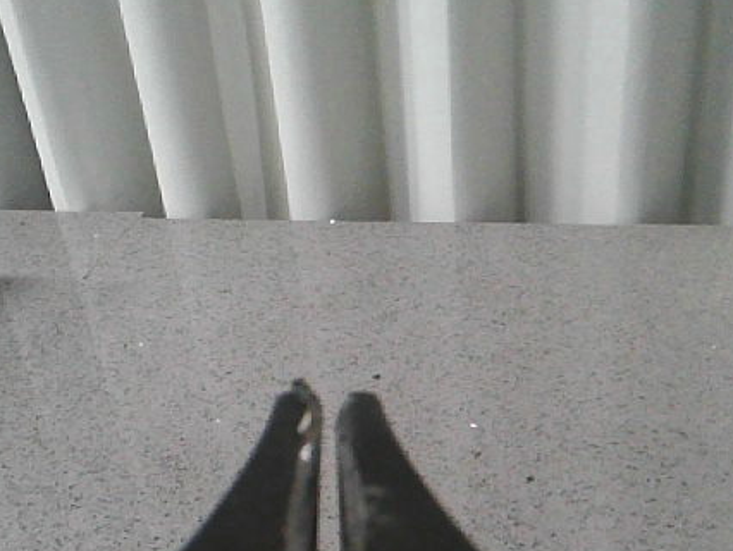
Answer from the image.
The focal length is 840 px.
What margin of depth does the spot at (155, 297) have over the spot at (451, 501) in cm? Answer in a sentence.
The front-to-back separation from the spot at (451, 501) back to the spot at (155, 297) is 20.1 cm.
Measure the straight-line distance from the spot at (102, 519) to the spot at (83, 293). In cm, please. Answer in a sentence.
The actual distance between the spot at (102, 519) and the spot at (83, 293) is close to 25.2 cm.
Which is farther from the spot the photo was taken from, the spot at (102, 519) or the spot at (18, 279)? Answer in a sentence.
Of the spot at (102, 519) and the spot at (18, 279), the more remote from the camera is the spot at (18, 279).
Between the spot at (480, 300) and the spot at (351, 209), which is at greater depth? Answer in a sentence.
As for the spot at (480, 300) and the spot at (351, 209), the farther away is the spot at (351, 209).
Need depth of the spot at (83, 293) from the camera. In cm, please. Answer in a sentence.
From the lens, the spot at (83, 293) is about 67.1 cm away.
